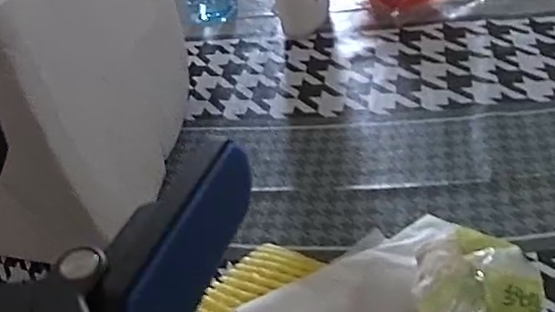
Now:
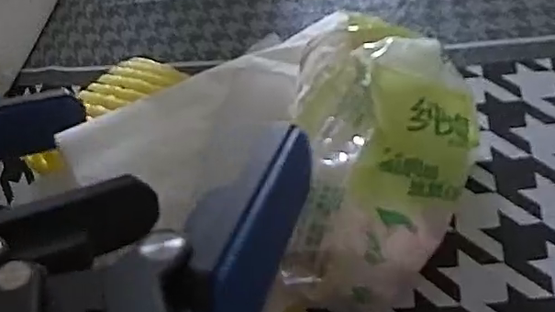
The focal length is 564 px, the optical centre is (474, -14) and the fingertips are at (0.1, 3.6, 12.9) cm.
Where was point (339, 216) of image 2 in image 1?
out of view
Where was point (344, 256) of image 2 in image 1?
out of view
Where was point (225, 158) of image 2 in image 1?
out of view
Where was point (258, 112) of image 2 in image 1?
[390, 293]
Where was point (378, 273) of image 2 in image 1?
out of view
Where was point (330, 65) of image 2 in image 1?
[448, 265]
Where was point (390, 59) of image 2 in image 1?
[494, 263]
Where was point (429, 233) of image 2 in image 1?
out of view
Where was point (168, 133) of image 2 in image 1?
[322, 308]
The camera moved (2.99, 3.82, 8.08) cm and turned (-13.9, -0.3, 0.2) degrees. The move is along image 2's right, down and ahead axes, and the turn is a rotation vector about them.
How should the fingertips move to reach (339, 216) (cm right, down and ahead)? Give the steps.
In image 1: out of view, so can't triangulate
Depth by eye ≈ 11.6 cm
Right of the camera ≈ -3.0 cm
Down from the camera ≈ 5.1 cm
From the fingertips = (right, down, depth) − fingertips = (-3.0, 5.1, 11.6) − (0.1, 3.6, 12.9) = (-3.1, 1.5, -1.3) cm
Is that point where the fingertips would close? maybe
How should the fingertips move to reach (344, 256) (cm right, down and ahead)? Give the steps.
In image 1: out of view, so can't triangulate
Depth by eye ≈ 11.2 cm
Right of the camera ≈ -2.9 cm
Down from the camera ≈ 6.0 cm
From the fingertips = (right, down, depth) − fingertips = (-2.9, 6.0, 11.2) − (0.1, 3.6, 12.9) = (-3.0, 2.4, -1.7) cm
Is that point where the fingertips would close? no
